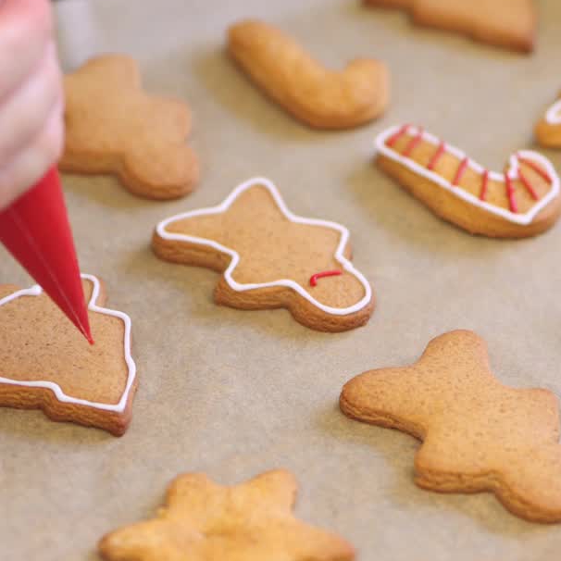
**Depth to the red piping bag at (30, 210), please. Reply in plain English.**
The distance from the camera to the red piping bag at (30, 210) is 424 mm.

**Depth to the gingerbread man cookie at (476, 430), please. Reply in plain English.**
The distance from the camera to the gingerbread man cookie at (476, 430) is 479 mm.

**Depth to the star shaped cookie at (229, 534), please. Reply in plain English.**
The distance from the camera to the star shaped cookie at (229, 534) is 453 mm.

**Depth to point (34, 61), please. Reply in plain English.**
The distance from the camera to point (34, 61) is 388 mm.

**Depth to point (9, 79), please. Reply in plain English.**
The distance from the camera to point (9, 79) is 382 mm.

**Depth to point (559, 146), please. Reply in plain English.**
The distance from the camera to point (559, 146) is 588 mm.

